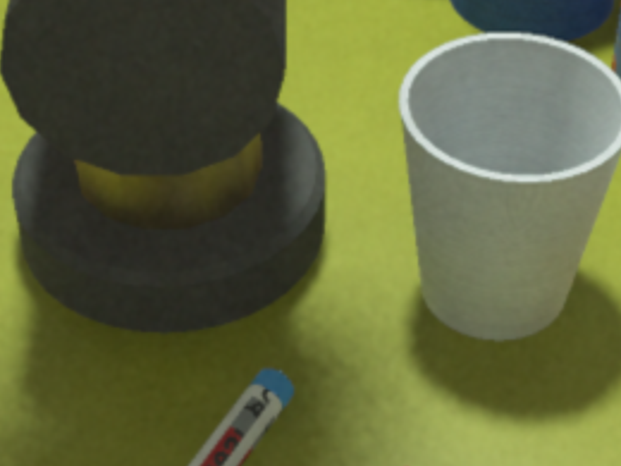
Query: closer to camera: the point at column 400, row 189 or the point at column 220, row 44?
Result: The point at column 220, row 44
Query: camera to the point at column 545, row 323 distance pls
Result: 0.624m
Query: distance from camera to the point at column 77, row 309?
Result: 0.625m
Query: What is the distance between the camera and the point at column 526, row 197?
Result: 0.550m
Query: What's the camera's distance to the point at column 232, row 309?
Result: 0.619m
